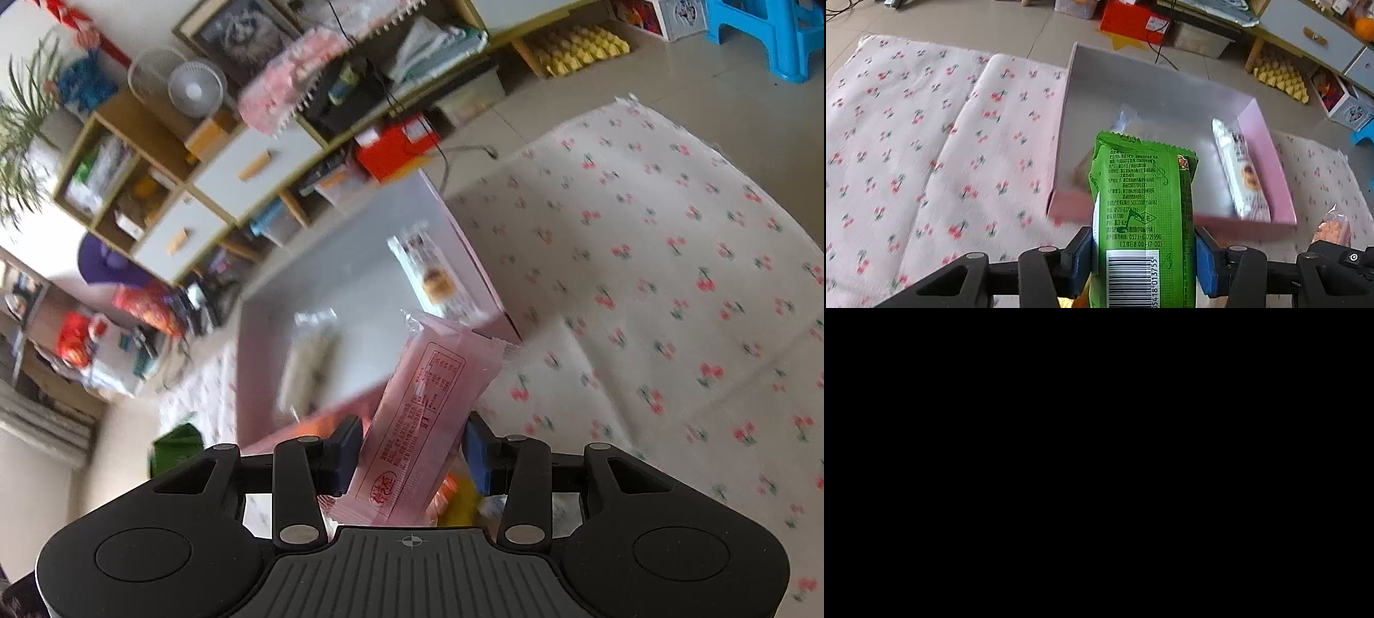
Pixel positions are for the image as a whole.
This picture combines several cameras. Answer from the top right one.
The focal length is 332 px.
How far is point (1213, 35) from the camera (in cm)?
112.2
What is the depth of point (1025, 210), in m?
0.268
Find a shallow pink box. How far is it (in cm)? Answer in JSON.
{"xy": [1267, 140], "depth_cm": 39.1}
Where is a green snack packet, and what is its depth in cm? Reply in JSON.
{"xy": [1143, 211], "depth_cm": 12.4}
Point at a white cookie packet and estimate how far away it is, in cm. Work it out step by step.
Pixel: (1241, 174)
Endpoints: (1224, 175), (1254, 167)
Apparent span = √((1254 − 1224)² + (175 − 167)²) = 31 px
True span ≈ 3.5 cm
Distance from the camera = focal length × true span / apparent span = 332 × 3.5 / 31 = 37.5 cm
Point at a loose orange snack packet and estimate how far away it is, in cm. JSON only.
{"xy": [1331, 229], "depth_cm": 21.9}
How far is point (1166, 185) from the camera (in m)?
0.129
